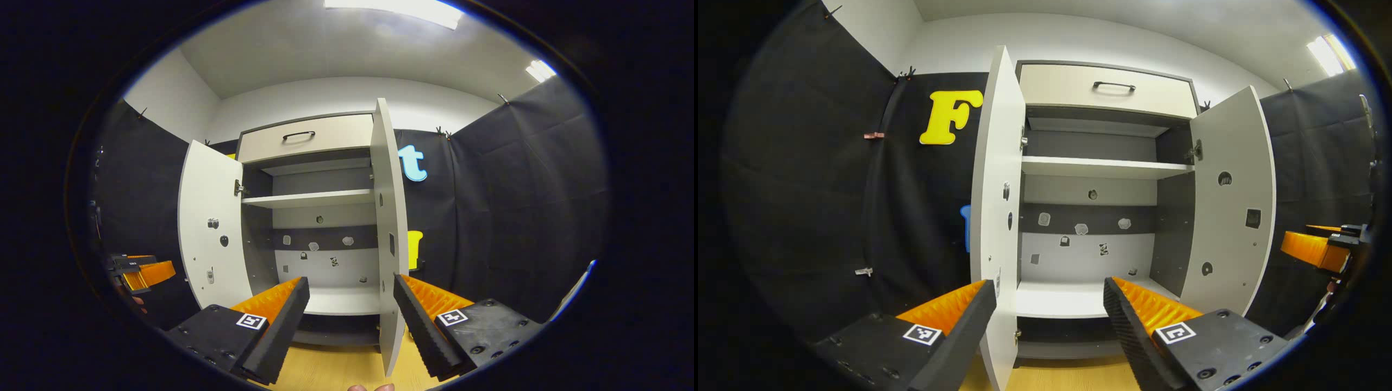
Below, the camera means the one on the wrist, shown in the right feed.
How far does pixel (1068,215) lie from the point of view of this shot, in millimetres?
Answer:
749 millimetres.
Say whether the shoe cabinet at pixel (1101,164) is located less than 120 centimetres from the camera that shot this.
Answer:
Yes.
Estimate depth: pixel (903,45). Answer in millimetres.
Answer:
857 millimetres.
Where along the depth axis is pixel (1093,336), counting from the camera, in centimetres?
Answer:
62.0 centimetres.
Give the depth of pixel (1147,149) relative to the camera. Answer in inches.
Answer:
30.7 inches.
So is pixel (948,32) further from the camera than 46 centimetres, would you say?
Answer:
Yes.
